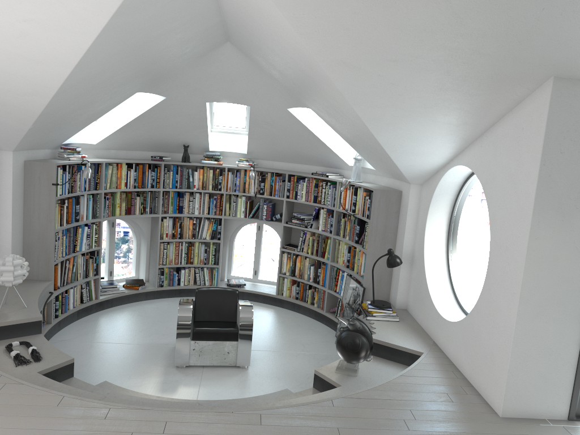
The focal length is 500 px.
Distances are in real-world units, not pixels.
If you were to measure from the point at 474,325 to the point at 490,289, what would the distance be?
15.8 inches

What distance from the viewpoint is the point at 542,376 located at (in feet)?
12.0

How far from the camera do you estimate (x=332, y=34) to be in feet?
9.95

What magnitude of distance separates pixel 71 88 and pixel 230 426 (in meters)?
2.87

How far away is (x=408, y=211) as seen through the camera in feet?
18.8

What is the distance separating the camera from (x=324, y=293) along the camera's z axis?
7.13m

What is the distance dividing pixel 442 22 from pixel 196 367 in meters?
4.29

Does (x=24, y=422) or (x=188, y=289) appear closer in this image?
(x=24, y=422)

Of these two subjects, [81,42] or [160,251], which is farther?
[160,251]

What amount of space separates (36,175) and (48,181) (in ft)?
0.47

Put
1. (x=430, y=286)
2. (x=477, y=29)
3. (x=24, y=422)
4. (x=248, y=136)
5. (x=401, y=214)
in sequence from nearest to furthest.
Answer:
(x=477, y=29)
(x=24, y=422)
(x=430, y=286)
(x=401, y=214)
(x=248, y=136)

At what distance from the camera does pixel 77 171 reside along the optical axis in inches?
246

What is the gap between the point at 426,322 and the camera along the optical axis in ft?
17.3

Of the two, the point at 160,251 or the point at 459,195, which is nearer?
the point at 459,195

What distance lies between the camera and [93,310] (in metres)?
6.72

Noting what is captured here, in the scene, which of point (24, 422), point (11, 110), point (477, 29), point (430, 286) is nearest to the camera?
point (477, 29)

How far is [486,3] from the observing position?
2.69 meters

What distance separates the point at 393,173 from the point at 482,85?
2.40m

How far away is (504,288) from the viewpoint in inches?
148

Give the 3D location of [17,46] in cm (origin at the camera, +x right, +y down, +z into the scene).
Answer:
(-181, -103, 334)

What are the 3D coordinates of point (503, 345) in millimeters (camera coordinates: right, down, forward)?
(1582, 1060, 3725)

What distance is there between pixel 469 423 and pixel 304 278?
3.99 meters

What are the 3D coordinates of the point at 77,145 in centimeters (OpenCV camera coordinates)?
(-272, -72, 643)
